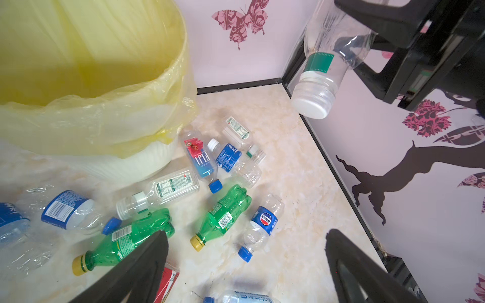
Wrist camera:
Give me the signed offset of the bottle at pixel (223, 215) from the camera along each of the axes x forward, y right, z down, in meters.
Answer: (0.376, -0.049, 0.147)
